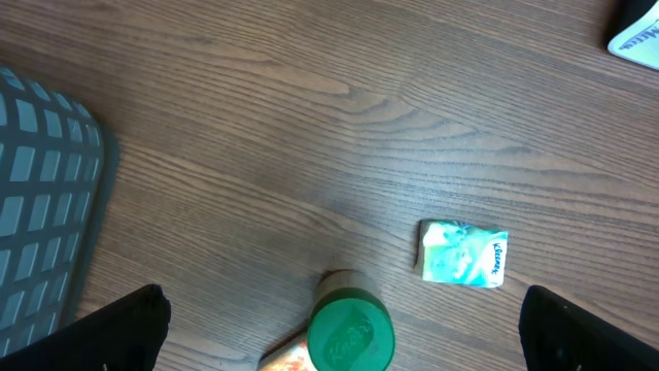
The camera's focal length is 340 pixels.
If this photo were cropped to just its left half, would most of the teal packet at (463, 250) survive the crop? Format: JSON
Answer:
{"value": "no"}
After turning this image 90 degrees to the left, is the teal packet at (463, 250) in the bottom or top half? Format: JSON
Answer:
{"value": "top"}
